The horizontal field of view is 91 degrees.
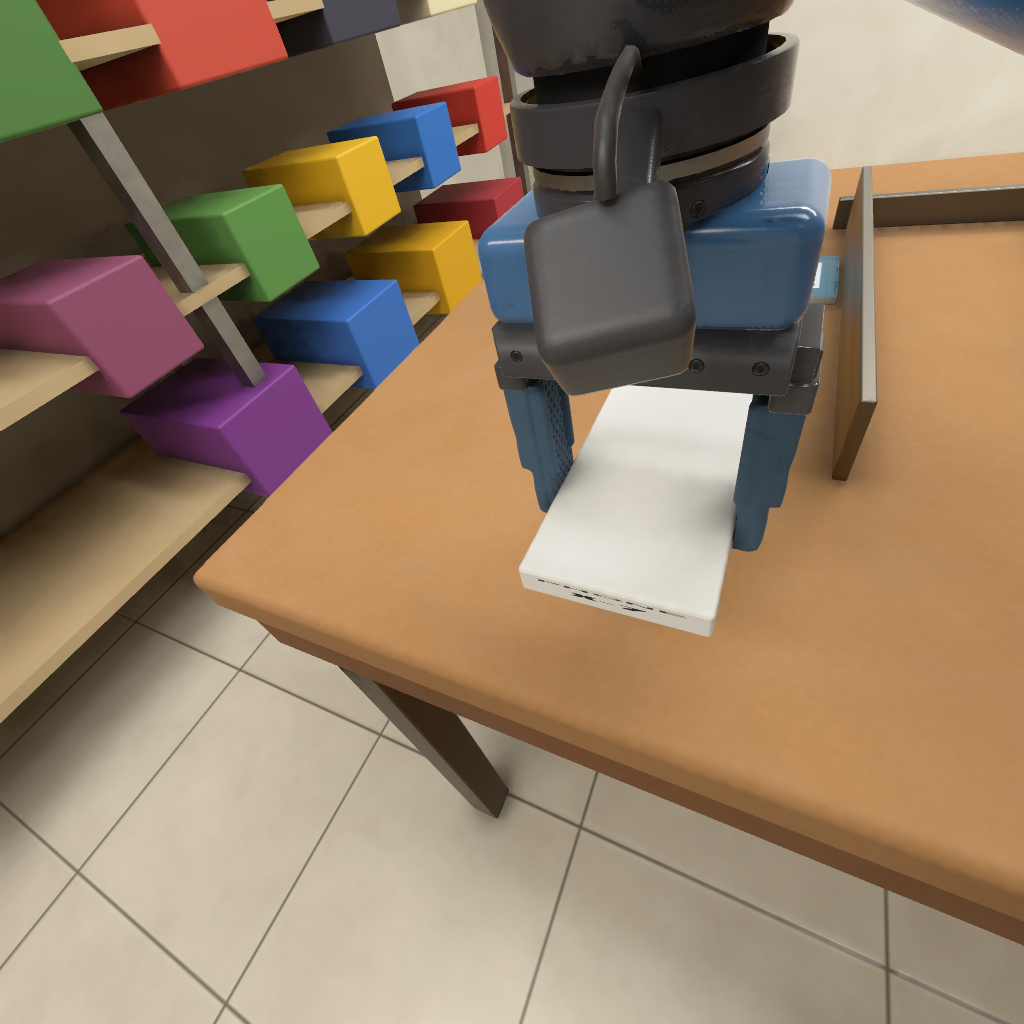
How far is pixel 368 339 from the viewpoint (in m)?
1.676

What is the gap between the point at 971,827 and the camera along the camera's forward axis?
0.219 metres

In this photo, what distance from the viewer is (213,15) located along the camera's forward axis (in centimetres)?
112.0

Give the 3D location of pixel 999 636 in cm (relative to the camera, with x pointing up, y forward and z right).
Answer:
(-6.8, 27.0, 26.5)

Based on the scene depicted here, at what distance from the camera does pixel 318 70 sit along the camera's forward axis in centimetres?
202.8

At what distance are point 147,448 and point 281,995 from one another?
1493 millimetres

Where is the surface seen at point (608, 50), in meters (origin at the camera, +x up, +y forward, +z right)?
(0.094, 0.101, 0.020)

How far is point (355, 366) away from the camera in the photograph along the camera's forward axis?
171.4 centimetres

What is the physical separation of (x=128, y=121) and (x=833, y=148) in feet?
11.636

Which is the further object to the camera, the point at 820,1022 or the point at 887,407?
the point at 820,1022

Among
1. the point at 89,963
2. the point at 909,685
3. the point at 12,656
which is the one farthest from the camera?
the point at 12,656

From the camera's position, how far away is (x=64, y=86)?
92.2 centimetres

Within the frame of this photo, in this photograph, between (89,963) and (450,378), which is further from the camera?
(89,963)

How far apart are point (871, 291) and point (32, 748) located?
2016mm

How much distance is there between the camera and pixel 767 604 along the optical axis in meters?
0.309

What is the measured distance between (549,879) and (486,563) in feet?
2.814

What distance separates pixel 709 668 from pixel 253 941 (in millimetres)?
1161

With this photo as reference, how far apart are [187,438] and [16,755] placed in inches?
37.90

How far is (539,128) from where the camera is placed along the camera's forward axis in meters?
0.118

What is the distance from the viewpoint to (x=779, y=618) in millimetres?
301

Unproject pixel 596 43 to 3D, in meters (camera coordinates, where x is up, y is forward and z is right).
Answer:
(0.095, 0.101, 0.017)

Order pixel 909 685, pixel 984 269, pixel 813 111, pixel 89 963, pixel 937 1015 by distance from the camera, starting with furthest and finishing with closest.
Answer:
pixel 813 111, pixel 89 963, pixel 937 1015, pixel 984 269, pixel 909 685

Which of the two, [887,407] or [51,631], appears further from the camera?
[51,631]
